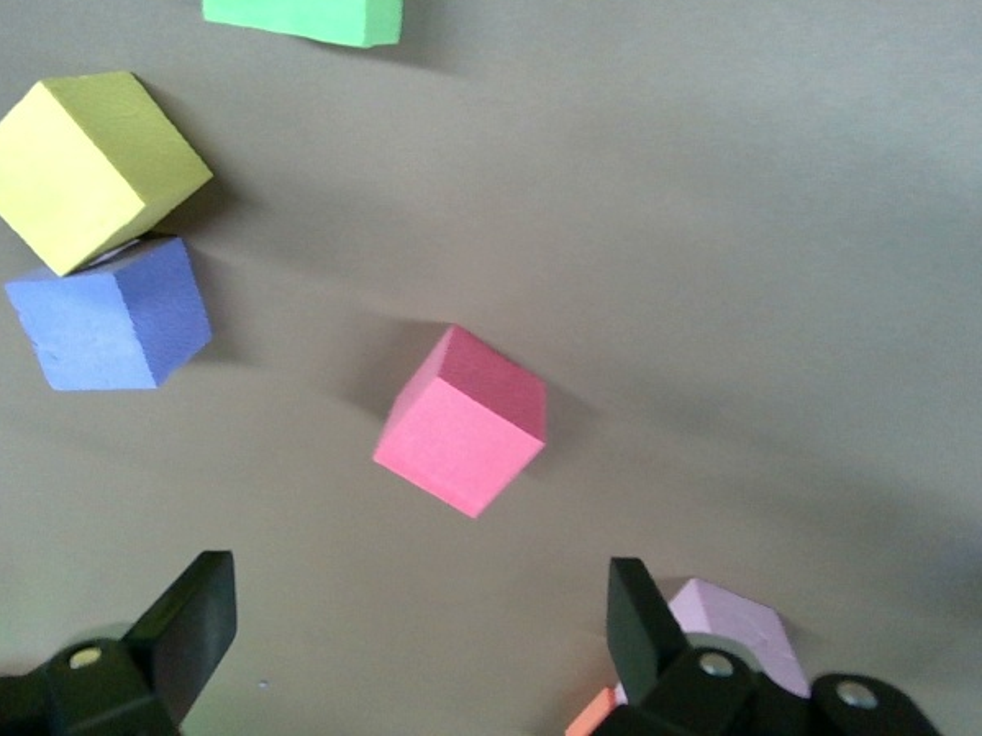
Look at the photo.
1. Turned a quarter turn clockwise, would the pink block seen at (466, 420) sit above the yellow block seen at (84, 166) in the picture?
no
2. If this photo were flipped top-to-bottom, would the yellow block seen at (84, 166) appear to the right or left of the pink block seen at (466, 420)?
left
